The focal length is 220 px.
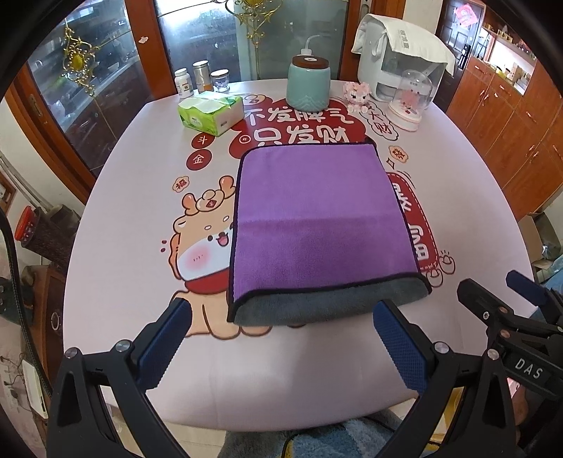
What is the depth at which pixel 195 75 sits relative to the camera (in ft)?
1.608

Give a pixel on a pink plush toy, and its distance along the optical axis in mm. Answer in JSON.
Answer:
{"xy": [357, 93], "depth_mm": 443}

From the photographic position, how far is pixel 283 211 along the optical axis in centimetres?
34.0

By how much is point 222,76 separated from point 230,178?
0.416 metres

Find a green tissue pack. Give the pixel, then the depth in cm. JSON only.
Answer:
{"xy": [211, 111], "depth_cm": 38.7}

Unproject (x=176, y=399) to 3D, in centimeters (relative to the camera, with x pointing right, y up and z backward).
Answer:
(-14.5, -22.5, -21.4)

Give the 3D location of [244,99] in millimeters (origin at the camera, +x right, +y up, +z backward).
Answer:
(-102, 399, -522)

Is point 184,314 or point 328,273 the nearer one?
point 184,314

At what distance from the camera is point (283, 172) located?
0.378 m

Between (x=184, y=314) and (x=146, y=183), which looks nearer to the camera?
(x=184, y=314)

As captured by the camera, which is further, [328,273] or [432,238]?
[432,238]

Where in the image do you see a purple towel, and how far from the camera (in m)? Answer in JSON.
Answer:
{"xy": [309, 218], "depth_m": 0.334}

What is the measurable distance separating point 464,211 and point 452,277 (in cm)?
18.0

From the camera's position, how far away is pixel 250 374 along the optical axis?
0.238 meters

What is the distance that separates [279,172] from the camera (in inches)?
14.84

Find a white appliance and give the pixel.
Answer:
(397,60)

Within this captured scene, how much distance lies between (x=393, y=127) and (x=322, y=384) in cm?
59.9

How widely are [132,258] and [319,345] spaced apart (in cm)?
32.6

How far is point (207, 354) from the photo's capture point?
0.248 meters

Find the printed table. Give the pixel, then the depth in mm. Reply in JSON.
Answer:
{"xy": [140, 282], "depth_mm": 291}

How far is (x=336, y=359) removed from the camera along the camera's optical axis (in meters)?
0.246

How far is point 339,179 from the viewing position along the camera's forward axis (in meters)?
0.371

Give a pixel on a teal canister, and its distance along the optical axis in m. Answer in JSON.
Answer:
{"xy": [309, 82], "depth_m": 0.403}
